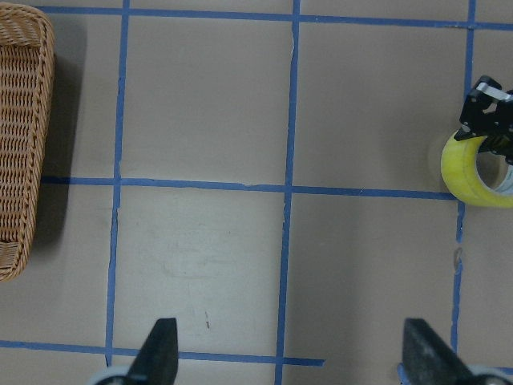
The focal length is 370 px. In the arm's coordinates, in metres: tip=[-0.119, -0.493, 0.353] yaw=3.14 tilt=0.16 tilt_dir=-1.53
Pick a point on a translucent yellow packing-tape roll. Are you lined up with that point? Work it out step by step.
Translucent yellow packing-tape roll: at (460, 174)
Spot straight below the gripper: (272, 246)
Error right in the image: about 0.229 m
Error up in the image: about 0.089 m
Image right, in the arm's axes = (cos(yaw), sin(yaw)) = (cos(3.14), sin(3.14)) = (-1.000, 0.002)
Image up, in the arm's axes = (-sin(yaw), cos(yaw)) = (-0.002, -1.000)
Move = error right * image right + error up * image up = 0.229 * (-1.000, 0.002) + 0.089 * (-0.002, -1.000) = (-0.229, -0.089) m
Target = tip + move = (-0.119, -0.493) + (-0.229, -0.089) = (-0.348, -0.582) m
Distance to move = sqrt((-0.229)^2 + (-0.089)^2) = 0.246 m
Lined up (within 0.02 m)? 0.246 >= 0.02, so no
